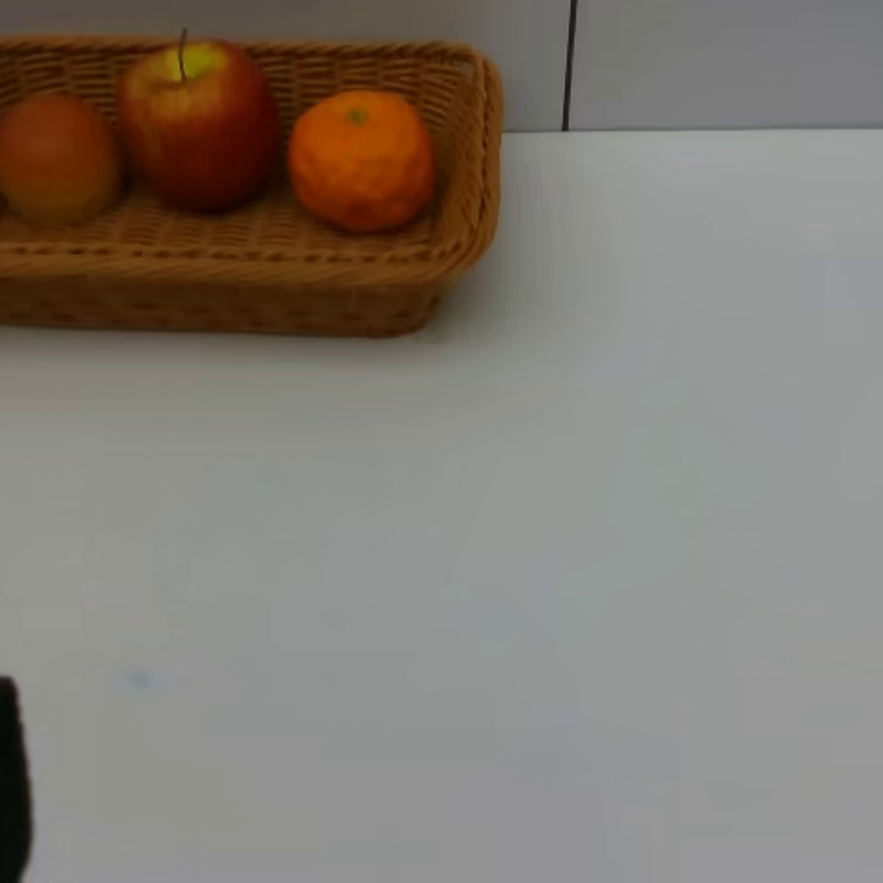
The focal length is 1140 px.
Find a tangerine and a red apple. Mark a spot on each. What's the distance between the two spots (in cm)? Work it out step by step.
Tangerine: at (360, 152), depth ≈ 56.6 cm
Red apple: at (193, 101), depth ≈ 56.7 cm
Difference in the image plane ≈ 8.6 cm
Depth difference = 56.7 - 56.6 = 0.1 cm
Straight-line distance = √(difference in the image plane² + depth difference²) = √(8.6² + 0.1²) = 8.6 cm
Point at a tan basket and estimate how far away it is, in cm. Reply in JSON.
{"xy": [260, 266], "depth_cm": 50.2}
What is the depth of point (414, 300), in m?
0.536
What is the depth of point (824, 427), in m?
0.527
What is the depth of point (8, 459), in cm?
50.9
